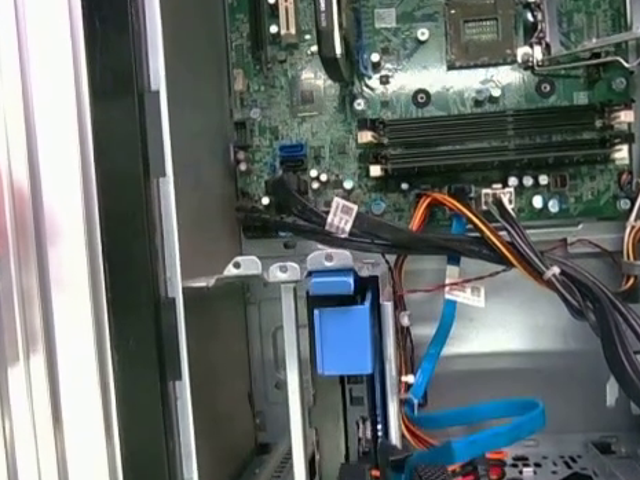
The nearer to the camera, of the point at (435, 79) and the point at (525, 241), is the point at (525, 241).
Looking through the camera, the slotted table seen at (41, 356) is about 40.3 centimeters away.
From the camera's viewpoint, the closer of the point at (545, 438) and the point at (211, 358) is the point at (211, 358).
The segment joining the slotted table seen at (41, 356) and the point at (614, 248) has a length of 40.0 centimeters.
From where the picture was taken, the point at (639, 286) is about 30.6 centimeters away.
